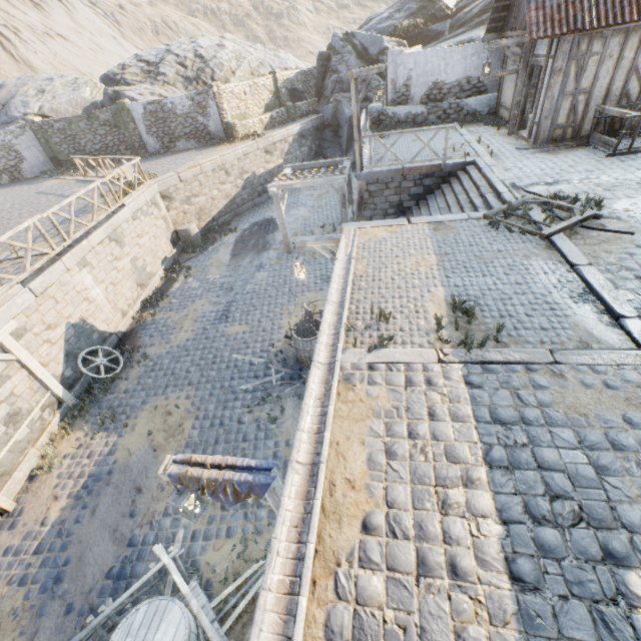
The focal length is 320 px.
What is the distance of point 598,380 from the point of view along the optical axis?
3863mm

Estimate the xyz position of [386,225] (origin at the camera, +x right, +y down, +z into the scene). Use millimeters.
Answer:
(1652, -2383, 8070)

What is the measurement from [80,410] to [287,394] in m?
6.13

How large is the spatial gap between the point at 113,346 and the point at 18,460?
427 cm

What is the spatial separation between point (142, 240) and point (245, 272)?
4.64 meters

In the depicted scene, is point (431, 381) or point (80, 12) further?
point (80, 12)

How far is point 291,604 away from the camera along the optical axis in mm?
2658

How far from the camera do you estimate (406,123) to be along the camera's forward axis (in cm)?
1638

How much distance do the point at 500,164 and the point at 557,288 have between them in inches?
271

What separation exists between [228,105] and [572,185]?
21.0 metres

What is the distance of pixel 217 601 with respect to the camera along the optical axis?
197 inches

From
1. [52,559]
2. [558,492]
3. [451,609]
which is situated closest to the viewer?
[451,609]

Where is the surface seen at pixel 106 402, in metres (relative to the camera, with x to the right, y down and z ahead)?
(-6.24, 2.38, 9.35)

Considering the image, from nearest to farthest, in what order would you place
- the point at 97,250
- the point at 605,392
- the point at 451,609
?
the point at 451,609 → the point at 605,392 → the point at 97,250

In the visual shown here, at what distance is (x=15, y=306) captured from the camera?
8031mm

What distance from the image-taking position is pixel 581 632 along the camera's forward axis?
7.63ft

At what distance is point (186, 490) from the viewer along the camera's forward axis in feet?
14.4

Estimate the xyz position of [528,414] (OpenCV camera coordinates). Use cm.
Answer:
(238, 107, 367)

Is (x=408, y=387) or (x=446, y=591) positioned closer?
(x=446, y=591)

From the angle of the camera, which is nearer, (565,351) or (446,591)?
(446,591)

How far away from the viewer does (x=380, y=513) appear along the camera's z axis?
3.12 meters

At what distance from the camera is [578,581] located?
2535 millimetres

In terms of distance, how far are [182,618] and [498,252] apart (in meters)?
7.64
